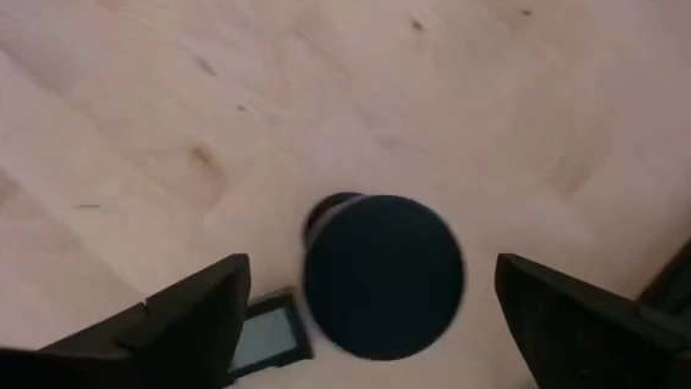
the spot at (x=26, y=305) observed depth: 20 cm
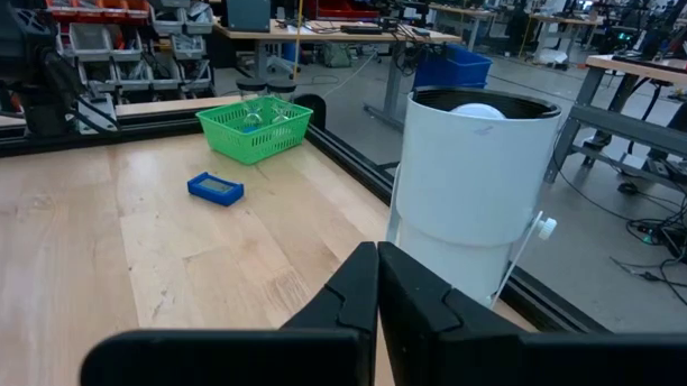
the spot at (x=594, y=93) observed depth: 211 cm
